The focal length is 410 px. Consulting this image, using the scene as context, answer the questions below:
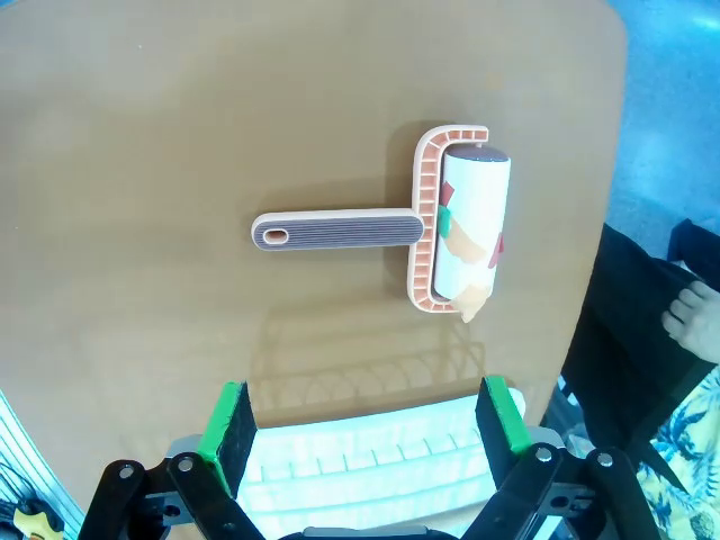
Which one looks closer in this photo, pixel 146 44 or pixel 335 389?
pixel 146 44

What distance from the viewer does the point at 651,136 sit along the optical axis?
4.040 ft

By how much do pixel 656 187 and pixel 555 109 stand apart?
1.536 m

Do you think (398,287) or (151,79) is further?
(398,287)

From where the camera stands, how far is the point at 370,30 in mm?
224

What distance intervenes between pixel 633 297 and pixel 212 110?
69.5cm

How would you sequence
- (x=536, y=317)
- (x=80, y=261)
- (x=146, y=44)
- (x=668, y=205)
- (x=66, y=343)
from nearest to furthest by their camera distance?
(x=146, y=44), (x=80, y=261), (x=66, y=343), (x=536, y=317), (x=668, y=205)

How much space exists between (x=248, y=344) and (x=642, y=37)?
5.349ft

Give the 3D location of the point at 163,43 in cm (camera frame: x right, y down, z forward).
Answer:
(-11.7, -14.0, 19.7)

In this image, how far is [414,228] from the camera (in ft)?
0.865

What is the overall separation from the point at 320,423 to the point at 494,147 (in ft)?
0.917

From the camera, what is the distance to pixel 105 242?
24.6 cm

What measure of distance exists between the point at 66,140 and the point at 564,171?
368mm

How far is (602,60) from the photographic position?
0.256 meters

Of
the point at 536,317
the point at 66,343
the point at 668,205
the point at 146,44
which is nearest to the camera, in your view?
the point at 146,44

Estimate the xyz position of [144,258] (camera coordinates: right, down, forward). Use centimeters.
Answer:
(-14.9, -1.3, 25.8)

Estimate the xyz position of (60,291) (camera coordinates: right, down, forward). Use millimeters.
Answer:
(-227, 12, 252)

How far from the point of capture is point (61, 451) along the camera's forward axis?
323 millimetres

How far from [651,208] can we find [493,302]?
1550 mm

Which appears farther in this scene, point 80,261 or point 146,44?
point 80,261

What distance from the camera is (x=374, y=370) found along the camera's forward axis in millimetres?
346

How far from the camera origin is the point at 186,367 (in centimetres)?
30.5

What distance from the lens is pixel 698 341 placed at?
40.7 centimetres
